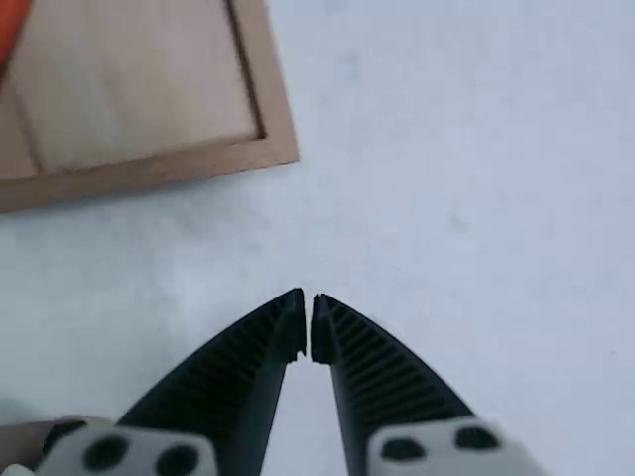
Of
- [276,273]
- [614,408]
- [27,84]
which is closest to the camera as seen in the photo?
[27,84]

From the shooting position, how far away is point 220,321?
0.19 metres

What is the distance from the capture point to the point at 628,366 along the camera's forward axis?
223mm

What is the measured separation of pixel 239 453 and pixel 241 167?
10.4 centimetres

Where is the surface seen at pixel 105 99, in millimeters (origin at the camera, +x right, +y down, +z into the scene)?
(-69, -44, 152)

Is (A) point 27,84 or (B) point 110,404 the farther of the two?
(B) point 110,404

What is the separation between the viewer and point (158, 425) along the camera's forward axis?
0.08 meters

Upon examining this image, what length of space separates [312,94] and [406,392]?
0.11 m

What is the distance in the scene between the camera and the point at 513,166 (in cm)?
18.3

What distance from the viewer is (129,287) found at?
176mm

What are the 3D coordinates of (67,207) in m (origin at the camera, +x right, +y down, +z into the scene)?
(-0.088, -0.008, 0.163)

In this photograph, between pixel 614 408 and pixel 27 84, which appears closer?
pixel 27 84

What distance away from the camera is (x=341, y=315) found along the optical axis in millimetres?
117

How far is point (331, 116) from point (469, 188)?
0.210 feet

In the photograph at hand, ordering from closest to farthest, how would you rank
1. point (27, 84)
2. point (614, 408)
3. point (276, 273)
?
point (27, 84) → point (276, 273) → point (614, 408)

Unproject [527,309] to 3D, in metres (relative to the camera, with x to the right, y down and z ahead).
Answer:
(0.097, 0.036, 0.205)

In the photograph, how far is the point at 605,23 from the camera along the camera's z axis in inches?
6.67

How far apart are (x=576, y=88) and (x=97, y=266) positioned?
19.7cm

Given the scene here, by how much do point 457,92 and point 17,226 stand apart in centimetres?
17.0

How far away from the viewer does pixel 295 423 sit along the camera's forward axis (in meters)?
0.21

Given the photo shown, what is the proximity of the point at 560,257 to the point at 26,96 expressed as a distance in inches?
8.51

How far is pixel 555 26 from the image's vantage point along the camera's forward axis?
0.549ft
